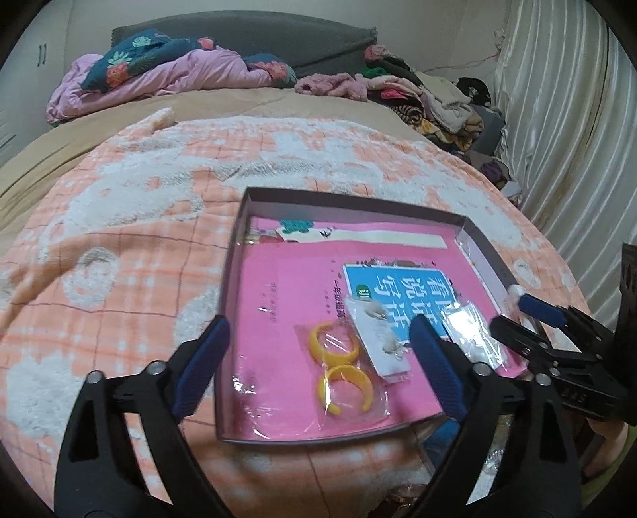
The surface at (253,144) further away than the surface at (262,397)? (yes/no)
yes
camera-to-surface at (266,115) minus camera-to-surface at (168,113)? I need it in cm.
17.5
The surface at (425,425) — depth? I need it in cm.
13.4
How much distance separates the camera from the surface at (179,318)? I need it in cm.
16.1
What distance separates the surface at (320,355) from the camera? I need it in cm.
15.3
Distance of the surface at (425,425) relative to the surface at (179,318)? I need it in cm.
20.1
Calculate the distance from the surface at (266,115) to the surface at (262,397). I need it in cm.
71.1
